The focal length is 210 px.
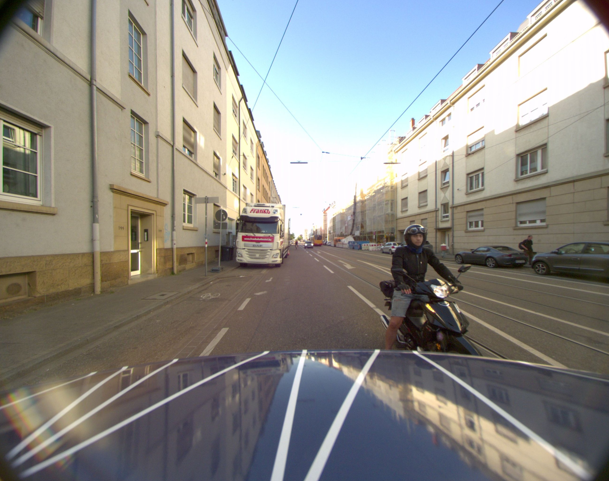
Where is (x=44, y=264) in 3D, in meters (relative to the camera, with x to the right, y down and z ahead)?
(-5.41, 0.51, 4.48)

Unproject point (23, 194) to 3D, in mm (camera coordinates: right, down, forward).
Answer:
(-6114, -986, 4702)

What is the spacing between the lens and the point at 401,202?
98.1 ft

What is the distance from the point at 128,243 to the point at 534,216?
2106 cm

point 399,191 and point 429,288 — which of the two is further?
point 399,191

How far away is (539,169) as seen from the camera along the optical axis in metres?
13.2

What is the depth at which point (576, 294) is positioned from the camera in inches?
257

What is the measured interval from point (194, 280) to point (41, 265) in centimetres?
430

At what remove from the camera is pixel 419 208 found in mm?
25638

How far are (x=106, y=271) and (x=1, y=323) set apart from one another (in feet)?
7.30

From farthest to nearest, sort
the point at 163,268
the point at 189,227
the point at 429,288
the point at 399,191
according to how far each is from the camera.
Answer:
the point at 399,191
the point at 189,227
the point at 163,268
the point at 429,288

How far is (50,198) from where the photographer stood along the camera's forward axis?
4.63 metres

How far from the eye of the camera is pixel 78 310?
15.6ft

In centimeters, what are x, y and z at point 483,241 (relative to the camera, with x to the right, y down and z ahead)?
(1403, 12, 1679)

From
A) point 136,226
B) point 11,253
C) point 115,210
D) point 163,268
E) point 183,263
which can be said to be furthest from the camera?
point 183,263

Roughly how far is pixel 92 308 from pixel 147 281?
2.71m

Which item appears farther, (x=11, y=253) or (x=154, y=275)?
(x=154, y=275)

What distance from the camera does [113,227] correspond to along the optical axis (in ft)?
20.4

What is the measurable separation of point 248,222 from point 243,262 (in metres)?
2.16

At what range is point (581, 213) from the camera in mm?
11068

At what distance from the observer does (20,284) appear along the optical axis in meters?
4.23

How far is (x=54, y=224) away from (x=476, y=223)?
2377 centimetres

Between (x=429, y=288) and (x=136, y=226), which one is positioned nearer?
(x=429, y=288)
